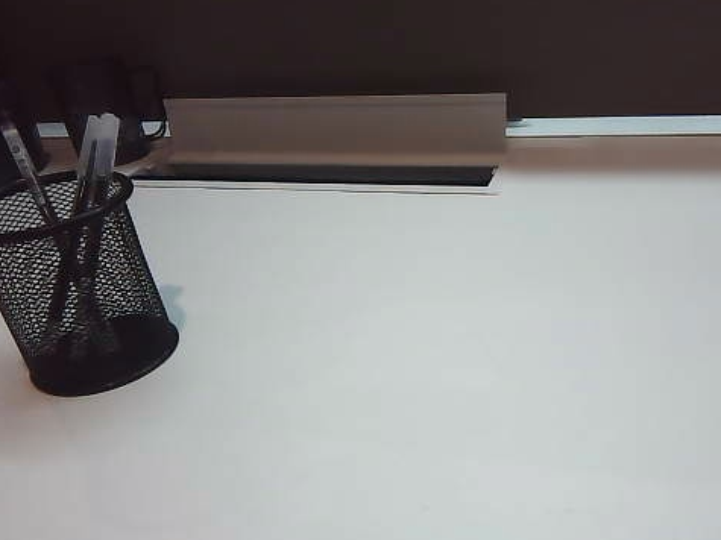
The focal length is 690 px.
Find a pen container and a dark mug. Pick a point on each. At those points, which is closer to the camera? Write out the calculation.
Pen container: at (70, 281), depth ≈ 35.3 cm
Dark mug: at (103, 84), depth ≈ 70.4 cm
Compare the depths: 35.3 < 70.4
Closer to the camera: pen container
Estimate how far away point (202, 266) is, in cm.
51.2
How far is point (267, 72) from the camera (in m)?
0.716
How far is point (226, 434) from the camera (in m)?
0.344
